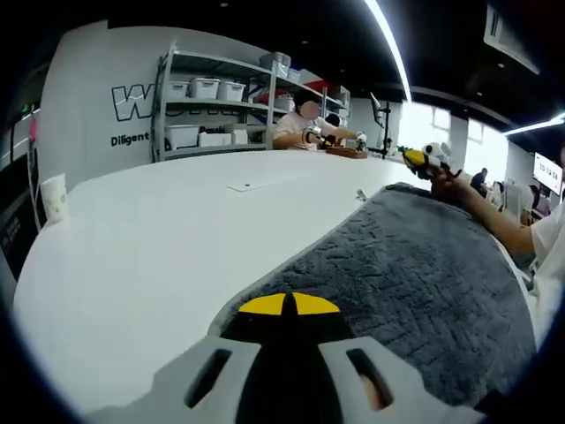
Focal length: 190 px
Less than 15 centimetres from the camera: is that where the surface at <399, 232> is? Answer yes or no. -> No.
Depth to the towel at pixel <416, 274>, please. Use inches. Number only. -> 5.5
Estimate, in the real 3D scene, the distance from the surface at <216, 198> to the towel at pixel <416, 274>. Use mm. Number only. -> 306
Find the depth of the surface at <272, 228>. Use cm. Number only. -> 22.5
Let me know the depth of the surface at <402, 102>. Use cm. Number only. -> 447.5
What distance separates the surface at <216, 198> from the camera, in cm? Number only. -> 30.4
